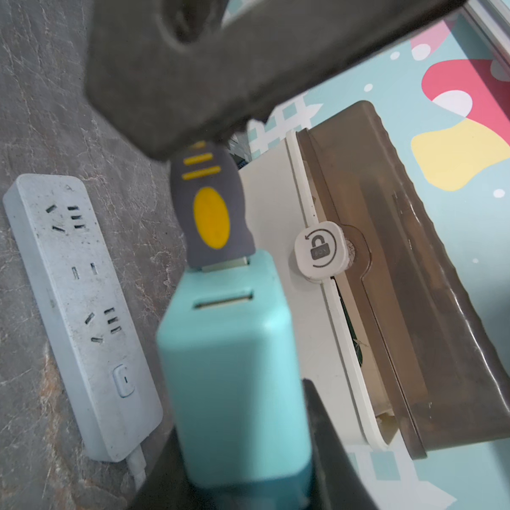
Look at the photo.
Hauling the power strip over to the teal charger, which side of the power strip is the trailing side, left or right?
[A] right
[B] left
Answer: [B]
Would the teal charger need a longer hook than the power strip to pull it in to the camera?
[A] yes
[B] no
Answer: [B]
In a re-render with exponential distance fog, which would show weaker contrast, the teal charger or the power strip?
[A] the teal charger
[B] the power strip
Answer: [B]
If detections are sorted by top-left-origin y in descending order, which comes first, the teal charger or the power strip?
[A] the teal charger
[B] the power strip
Answer: [A]
Using top-left origin pixel coordinates, which of the power strip or the teal charger has the minimum vertical coordinate?
[A] the power strip
[B] the teal charger
Answer: [A]
In a mirrored copy of this image, which would be further left, the teal charger or the power strip?
[A] the power strip
[B] the teal charger
Answer: [B]
